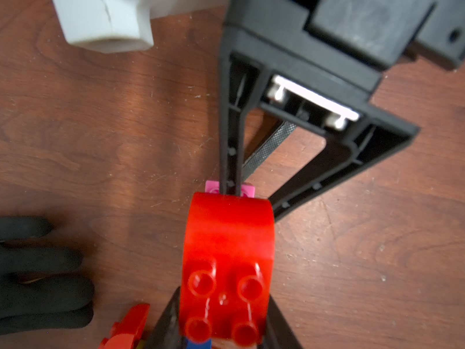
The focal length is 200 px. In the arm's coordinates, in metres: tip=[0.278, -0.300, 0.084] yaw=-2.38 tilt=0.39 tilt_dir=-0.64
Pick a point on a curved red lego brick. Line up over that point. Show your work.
Curved red lego brick: pixel (228, 238)
Where the gripper would land: (222, 289)
Error right in the image: about 0.004 m
Error up in the image: about 0.032 m
Image right, in the arm's axes = (cos(yaw), sin(yaw)) = (cos(-2.38), sin(-2.38)) = (-0.724, -0.690)
Image up, in the arm's axes = (-sin(yaw), cos(yaw)) = (0.690, -0.724)
Move = error right * image right + error up * image up = 0.004 * (-0.724, -0.690) + 0.032 * (0.690, -0.724) = (0.019, -0.026) m
Goal = tip + move = (0.278, -0.300) + (0.019, -0.026) = (0.297, -0.326) m
Length of the move = sqrt(0.019^2 + (-0.026)^2) = 0.032 m
Lined up to begin with (within 0.02 m)? 0.032 >= 0.02, so no
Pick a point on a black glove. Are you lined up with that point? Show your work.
Black glove: pixel (8, 272)
Where the gripper would land: (222, 289)
Error right in the image: about -0.178 m
Error up in the image: about -0.025 m (measured in the arm's xy plane; from this camera angle, the point appears above the landing spot)
Image right, in the arm's axes = (cos(yaw), sin(yaw)) = (cos(-2.38), sin(-2.38)) = (-0.724, -0.690)
Image up, in the arm's axes = (-sin(yaw), cos(yaw)) = (0.690, -0.724)
Move = error right * image right + error up * image up = -0.178 * (-0.724, -0.690) + (-0.025) * (0.690, -0.724) = (0.112, 0.141) m
Goal = tip + move = (0.278, -0.300) + (0.112, 0.141) = (0.390, -0.159) m
Length of the move = sqrt(0.112^2 + 0.141^2) = 0.180 m
Lined up (within 0.02 m)? 0.180 >= 0.02, so no
